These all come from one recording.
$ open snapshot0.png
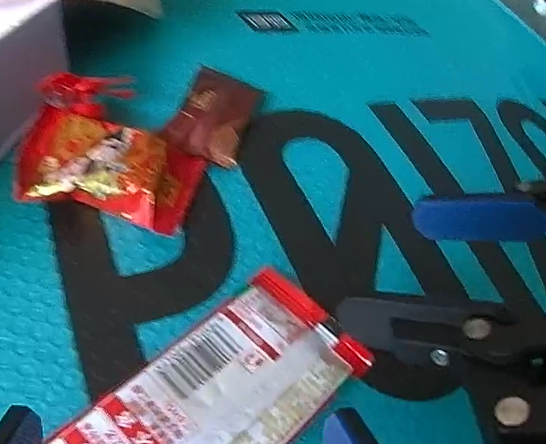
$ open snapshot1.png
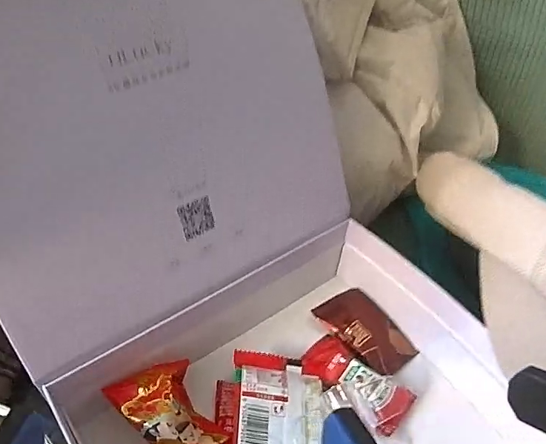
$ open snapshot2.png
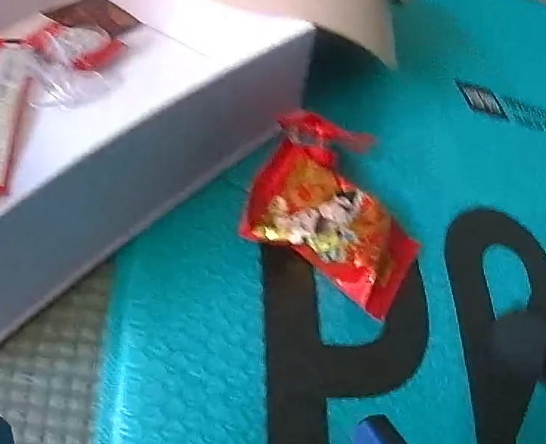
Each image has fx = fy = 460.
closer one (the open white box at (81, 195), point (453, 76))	open white box at (81, 195)
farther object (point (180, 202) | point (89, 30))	point (89, 30)
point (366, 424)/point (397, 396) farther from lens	point (397, 396)
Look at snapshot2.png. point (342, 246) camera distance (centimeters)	18.5
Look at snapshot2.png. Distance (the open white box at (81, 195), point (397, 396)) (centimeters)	14.6
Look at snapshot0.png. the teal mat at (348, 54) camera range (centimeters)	32.1
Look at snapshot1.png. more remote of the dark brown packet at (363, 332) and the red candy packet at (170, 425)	dark brown packet
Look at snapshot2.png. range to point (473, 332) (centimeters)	19.8
